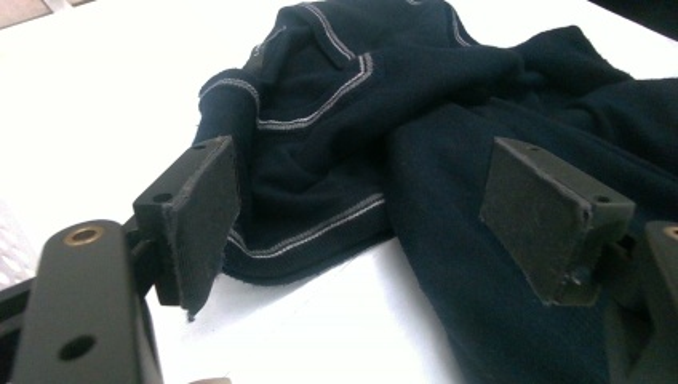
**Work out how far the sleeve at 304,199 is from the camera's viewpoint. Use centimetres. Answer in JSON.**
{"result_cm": 21.5}

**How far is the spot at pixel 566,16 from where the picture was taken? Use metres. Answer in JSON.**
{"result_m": 0.414}

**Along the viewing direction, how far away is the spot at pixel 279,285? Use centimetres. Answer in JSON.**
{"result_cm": 21.0}

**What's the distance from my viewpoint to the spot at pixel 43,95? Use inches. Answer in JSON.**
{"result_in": 10.7}

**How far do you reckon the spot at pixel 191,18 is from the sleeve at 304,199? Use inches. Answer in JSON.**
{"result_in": 9.9}

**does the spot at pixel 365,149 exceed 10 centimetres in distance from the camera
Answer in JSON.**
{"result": true}

